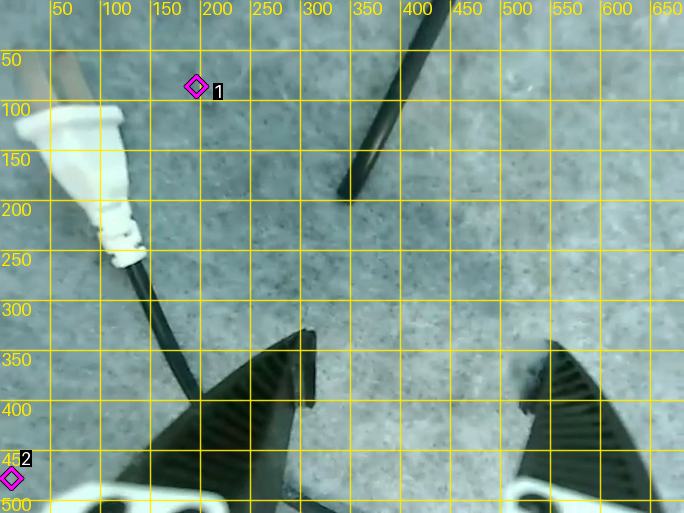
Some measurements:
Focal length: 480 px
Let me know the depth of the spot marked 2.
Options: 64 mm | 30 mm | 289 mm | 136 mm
136 mm
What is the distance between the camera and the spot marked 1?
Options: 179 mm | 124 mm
124 mm
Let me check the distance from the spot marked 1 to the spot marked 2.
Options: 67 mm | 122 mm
122 mm
